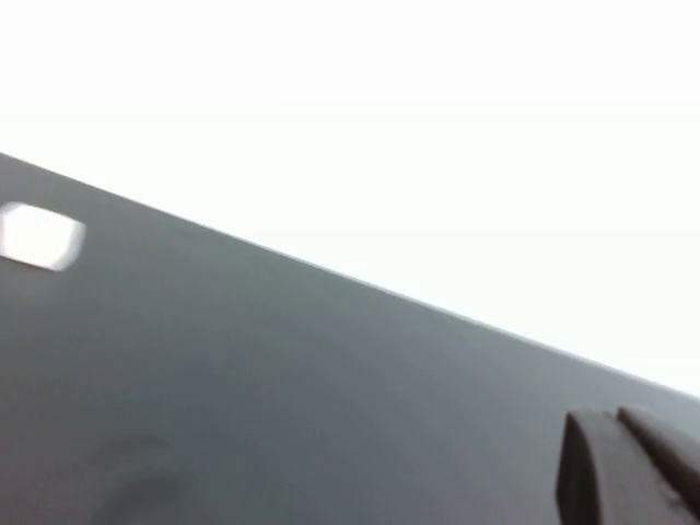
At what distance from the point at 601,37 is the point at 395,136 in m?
0.172

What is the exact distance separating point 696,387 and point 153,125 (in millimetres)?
562

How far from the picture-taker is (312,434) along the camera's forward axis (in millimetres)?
376

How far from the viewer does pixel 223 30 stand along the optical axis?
0.537 metres

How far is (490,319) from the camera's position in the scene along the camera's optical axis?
636 mm

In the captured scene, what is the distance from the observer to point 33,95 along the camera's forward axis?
572 mm

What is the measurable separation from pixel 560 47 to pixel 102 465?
0.432m

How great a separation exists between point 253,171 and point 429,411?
271 mm

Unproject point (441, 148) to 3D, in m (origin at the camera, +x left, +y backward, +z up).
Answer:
(-0.085, -0.560, 0.103)

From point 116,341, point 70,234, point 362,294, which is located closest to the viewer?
point 116,341

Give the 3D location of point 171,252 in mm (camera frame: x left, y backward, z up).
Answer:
(135, -524, 14)

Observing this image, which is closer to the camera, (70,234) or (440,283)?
(70,234)

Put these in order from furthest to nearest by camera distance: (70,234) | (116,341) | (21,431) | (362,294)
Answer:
(362,294) > (70,234) > (116,341) > (21,431)

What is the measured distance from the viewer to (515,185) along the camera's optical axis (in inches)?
22.41

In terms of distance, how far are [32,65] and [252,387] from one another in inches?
14.18

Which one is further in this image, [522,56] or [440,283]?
[440,283]

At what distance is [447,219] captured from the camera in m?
0.590

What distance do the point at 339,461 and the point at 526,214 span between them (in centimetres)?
31.3

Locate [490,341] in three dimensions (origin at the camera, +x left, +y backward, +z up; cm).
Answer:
(-13.0, -57.6, -6.3)

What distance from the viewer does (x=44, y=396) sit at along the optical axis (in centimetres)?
33.3

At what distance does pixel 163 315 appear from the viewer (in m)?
0.438

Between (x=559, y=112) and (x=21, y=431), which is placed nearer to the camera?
(x=21, y=431)

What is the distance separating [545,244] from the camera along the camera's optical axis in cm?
59.4
